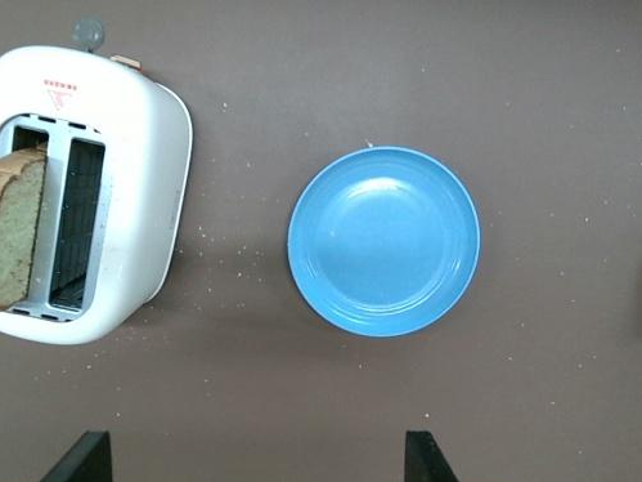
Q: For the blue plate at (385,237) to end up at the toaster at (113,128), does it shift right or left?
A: Left.
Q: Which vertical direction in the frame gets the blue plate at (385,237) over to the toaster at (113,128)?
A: Up.
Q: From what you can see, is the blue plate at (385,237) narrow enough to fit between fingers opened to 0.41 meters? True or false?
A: True.
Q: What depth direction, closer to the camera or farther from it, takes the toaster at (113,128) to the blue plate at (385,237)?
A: Farther.
